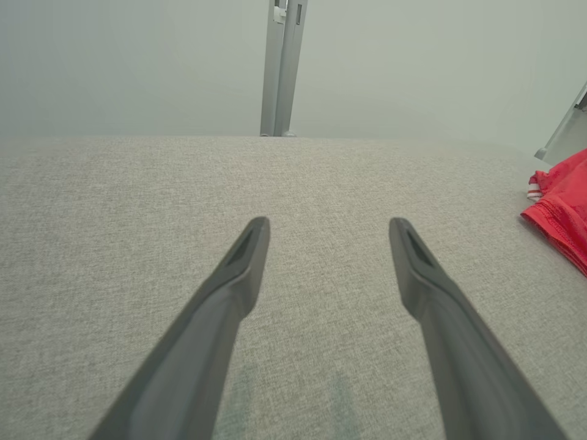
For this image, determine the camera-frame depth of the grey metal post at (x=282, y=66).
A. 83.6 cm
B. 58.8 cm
B

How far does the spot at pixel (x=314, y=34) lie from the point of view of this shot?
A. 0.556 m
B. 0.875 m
A

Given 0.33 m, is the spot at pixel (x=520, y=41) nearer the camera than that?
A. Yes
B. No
B

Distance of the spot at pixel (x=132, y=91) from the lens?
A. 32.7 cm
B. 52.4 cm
B

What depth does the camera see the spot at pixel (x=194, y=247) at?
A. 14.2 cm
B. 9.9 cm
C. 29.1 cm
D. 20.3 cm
D

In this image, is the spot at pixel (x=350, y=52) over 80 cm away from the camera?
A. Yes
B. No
B

